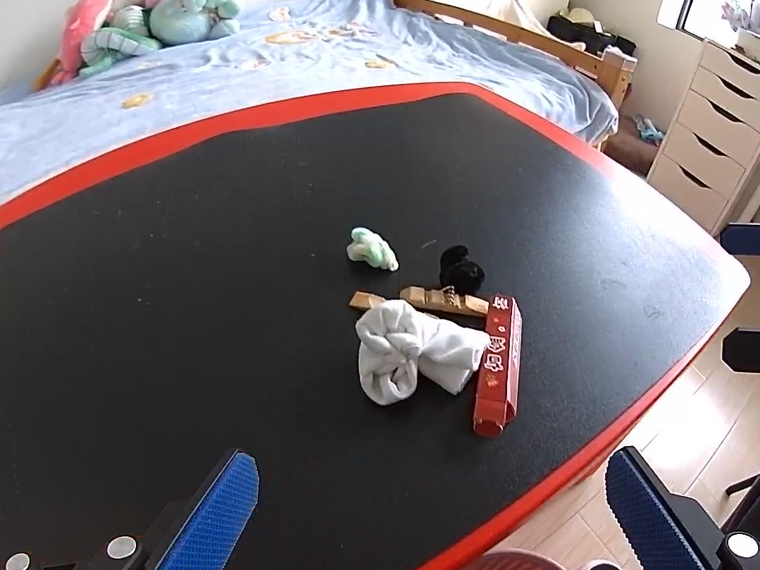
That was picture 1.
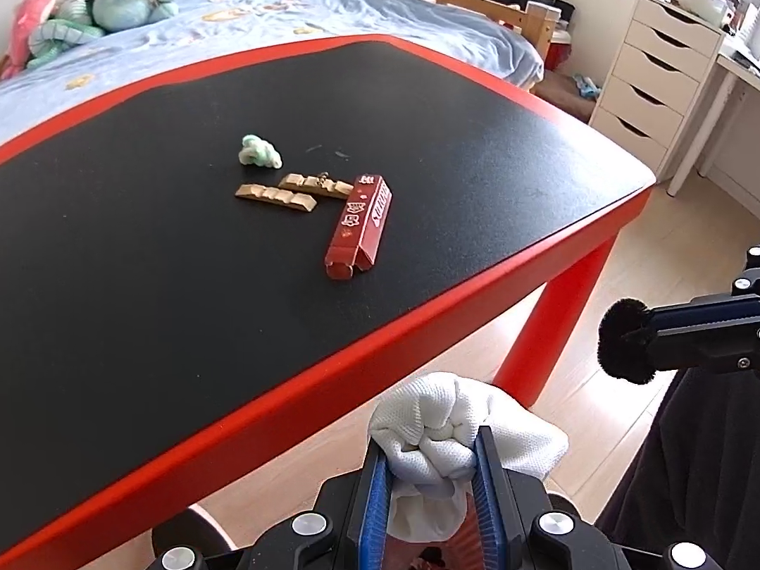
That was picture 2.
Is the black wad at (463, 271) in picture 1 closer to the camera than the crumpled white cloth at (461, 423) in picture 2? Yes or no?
no
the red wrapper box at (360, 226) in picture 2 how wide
~1.1 inches
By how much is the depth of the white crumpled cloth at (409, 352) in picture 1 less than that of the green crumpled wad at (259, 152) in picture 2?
2.7 inches
